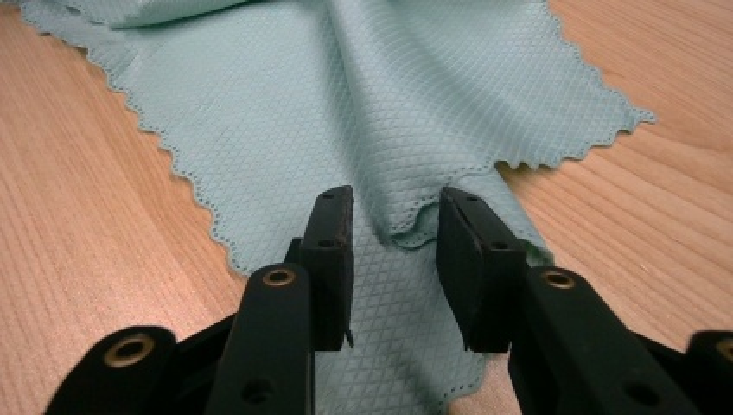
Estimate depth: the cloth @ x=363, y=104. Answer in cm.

Roughly 12.1cm.

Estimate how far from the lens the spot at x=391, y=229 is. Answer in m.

Maybe 0.098m.

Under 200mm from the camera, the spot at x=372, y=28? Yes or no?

Yes.

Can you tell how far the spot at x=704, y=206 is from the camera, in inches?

The spot at x=704, y=206 sits about 4.8in away.

